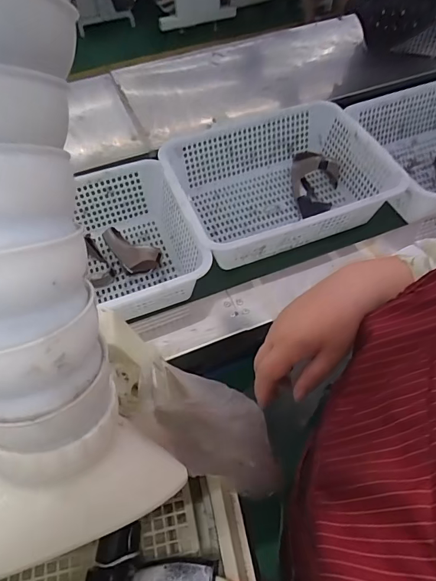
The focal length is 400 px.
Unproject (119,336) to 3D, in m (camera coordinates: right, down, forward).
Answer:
(-0.068, 0.032, 0.281)

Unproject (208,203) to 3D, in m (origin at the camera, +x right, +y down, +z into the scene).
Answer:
(-0.019, -0.179, 0.831)

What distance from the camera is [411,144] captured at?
92.8cm

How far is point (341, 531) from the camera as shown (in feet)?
0.861

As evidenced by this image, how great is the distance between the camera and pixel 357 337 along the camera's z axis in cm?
35.1

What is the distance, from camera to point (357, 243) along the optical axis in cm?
73.1

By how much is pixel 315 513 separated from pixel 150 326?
0.411 metres

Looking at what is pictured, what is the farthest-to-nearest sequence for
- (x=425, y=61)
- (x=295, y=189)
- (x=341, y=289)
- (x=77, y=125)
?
(x=425, y=61) > (x=77, y=125) > (x=295, y=189) > (x=341, y=289)

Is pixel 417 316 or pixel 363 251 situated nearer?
pixel 417 316

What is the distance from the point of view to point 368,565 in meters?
0.229

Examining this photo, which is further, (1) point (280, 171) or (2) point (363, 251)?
(1) point (280, 171)

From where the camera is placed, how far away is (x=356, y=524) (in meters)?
0.255

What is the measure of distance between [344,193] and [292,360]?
0.560 meters

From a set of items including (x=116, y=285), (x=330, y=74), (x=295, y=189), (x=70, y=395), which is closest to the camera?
(x=70, y=395)

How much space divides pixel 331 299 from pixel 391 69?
95.6 cm

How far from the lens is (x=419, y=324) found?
0.300m

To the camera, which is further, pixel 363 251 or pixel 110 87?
pixel 110 87

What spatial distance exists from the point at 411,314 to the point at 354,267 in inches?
3.37

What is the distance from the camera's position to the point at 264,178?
86.8 cm

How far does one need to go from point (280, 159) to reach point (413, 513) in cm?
78.7

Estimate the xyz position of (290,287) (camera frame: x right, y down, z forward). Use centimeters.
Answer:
(12.4, -0.6, 68.5)

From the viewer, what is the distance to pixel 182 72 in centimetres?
105.4

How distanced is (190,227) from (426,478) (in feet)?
1.674
